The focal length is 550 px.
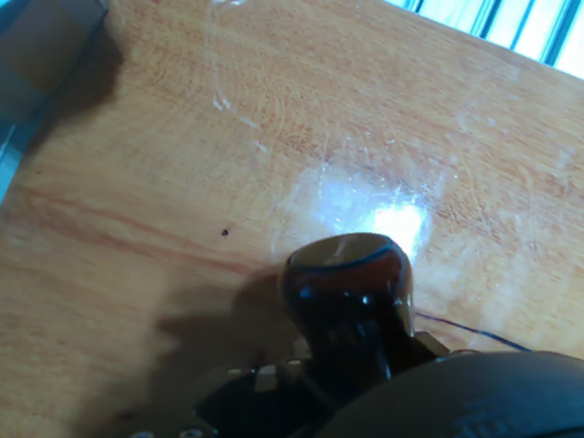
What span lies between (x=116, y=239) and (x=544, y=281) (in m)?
0.26

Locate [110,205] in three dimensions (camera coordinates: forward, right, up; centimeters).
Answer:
(34.5, -11.5, 0.9)

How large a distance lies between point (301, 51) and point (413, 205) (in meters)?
0.12

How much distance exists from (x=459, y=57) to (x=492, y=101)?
3.4 cm

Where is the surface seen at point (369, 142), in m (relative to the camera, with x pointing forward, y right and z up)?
(0.347, 0.048, 0.048)

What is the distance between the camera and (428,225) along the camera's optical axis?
13.51 inches

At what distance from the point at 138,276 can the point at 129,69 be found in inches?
5.24

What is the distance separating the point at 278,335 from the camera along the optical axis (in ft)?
1.11

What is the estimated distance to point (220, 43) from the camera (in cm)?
35.3

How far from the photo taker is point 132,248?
13.49 inches

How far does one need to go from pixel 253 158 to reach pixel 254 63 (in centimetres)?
6.1

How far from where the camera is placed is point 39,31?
29.6cm

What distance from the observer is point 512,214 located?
0.34 m

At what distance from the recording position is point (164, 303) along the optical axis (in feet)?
1.12

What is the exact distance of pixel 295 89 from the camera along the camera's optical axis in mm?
350

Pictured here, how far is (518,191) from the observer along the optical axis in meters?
0.34

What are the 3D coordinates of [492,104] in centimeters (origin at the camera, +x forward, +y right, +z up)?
(34.8, 12.4, 7.1)

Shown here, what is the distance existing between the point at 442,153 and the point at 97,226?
8.68 inches
